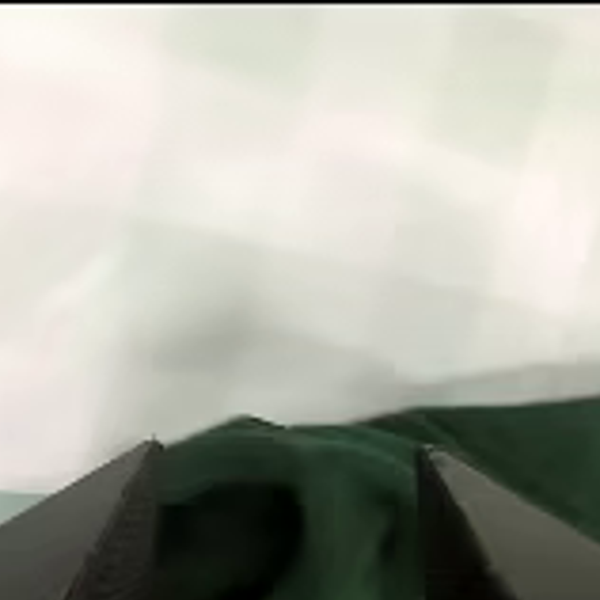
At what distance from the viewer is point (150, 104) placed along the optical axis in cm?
23.5

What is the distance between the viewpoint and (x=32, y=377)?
0.244 metres

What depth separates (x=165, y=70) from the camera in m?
0.234

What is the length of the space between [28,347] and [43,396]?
0.050 ft

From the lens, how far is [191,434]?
0.269m

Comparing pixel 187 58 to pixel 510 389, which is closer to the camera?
pixel 187 58

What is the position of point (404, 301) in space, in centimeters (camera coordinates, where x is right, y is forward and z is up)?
(3.3, 28.9, -0.1)

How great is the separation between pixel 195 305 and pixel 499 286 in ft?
0.350

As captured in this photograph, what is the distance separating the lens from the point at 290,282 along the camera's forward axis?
0.269m

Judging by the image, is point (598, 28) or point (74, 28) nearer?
point (74, 28)

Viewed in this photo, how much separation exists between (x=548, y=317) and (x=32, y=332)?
17.5 centimetres

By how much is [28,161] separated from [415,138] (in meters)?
0.113

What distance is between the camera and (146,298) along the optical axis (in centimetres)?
25.0

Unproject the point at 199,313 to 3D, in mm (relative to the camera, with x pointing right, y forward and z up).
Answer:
(-29, 259, -4)

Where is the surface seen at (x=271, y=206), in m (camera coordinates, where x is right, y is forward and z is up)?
(-0.008, 0.259, 0.026)

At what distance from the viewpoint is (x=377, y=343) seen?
28.9cm

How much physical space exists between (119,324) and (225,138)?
5.8 centimetres

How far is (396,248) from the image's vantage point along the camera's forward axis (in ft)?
0.925

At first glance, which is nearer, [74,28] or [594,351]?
[74,28]

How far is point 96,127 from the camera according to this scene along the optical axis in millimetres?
231
